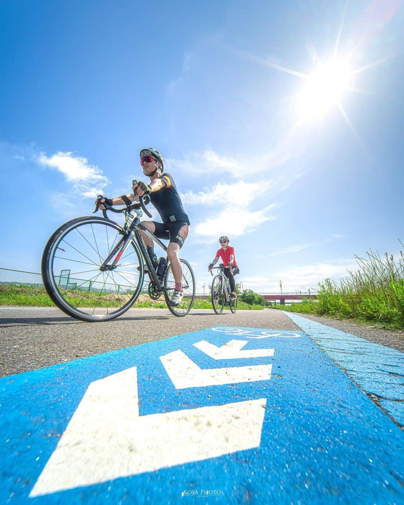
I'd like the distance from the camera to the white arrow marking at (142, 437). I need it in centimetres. 64.5 cm
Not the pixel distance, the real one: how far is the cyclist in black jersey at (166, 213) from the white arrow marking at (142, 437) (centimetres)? 194.8 cm
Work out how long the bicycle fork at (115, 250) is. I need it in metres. 0.375 m
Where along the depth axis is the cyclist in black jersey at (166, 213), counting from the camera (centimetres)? 240.6 cm
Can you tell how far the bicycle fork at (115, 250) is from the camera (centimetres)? 191.8 cm
